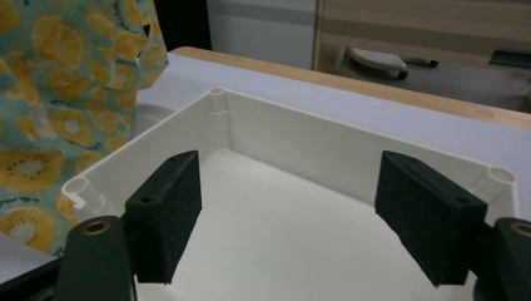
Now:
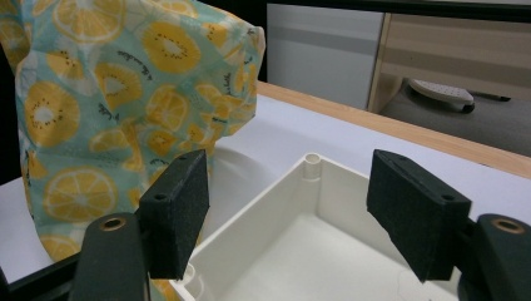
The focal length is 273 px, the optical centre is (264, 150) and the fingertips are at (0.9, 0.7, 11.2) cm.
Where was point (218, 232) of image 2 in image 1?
[115, 153]
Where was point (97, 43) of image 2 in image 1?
out of view
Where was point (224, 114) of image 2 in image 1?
[130, 55]
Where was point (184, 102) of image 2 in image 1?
[78, 36]
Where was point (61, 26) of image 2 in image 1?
out of view
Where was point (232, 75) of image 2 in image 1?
[120, 4]
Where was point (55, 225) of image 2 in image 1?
out of view
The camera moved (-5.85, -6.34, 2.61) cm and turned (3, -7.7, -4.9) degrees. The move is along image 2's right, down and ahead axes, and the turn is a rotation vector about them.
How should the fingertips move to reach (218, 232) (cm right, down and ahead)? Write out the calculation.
Same point in image 1: (115, 153)
Lens distortion: small
With the camera's turn undone = (115, 153) rotated by (-3, 7.7, 4.9) degrees = (159, 156)
Disparity in y = 156 - 232 = -76 px
Pixels from centre = 156 - 150 = 6 px
Depth = (focal length * move down - pixels from centre * move ahead) / disparity = (273 * (-6.34) - 6 * 2.61) / (-76) = (-1730.82 - 15.66) / (-76) = -1746.48 / (-76) = 23.0 cm
Right of the camera = (x - centre x) * depth / focal length = (218 - 264) * 23.0 / 273 = -3.9 cm
Down from the camera = (y - centre y) * depth / focal length = (232 - 150) * 23.0 / 273 = 6.9 cm
Offset = (right, down, depth) - fingertips = (-3.9, 6.9, 23.0) - (0.9, 0.7, 11.2) = (-4.8, 6.2, 11.8) cm
Is that point where the fingertips would close? no
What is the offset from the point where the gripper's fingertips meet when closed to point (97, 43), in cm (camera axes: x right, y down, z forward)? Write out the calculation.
Same point in image 1: out of view, so can't triangulate
Depth by eye ~ 19.2 cm
Right of the camera ~ -11.9 cm
Down from the camera ~ -7.6 cm
Offset = (right, down, depth) - fingertips = (-11.9, -7.6, 19.2) - (0.9, 0.7, 11.2) = (-12.8, -8.3, 8.0) cm
Is that point where the fingertips would close? no
